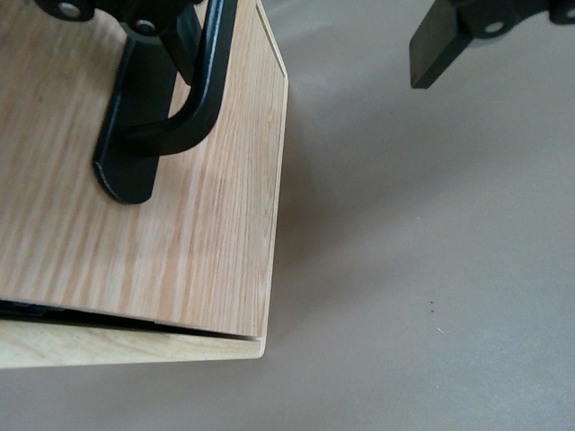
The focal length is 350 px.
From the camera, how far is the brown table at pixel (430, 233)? 32.6 centimeters.
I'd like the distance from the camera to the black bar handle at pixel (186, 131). 14.0 centimeters.
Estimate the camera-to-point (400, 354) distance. 29.6 centimeters.
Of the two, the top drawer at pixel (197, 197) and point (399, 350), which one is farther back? Point (399, 350).
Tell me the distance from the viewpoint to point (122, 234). 14.9 centimeters.
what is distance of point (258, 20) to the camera 34.2 centimeters.
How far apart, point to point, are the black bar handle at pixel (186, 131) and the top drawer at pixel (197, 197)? 7.9 centimeters.
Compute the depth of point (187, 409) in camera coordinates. 33.1 centimeters.
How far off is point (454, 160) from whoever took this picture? 34.5 centimeters.
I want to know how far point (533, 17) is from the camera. 37.7 centimeters.
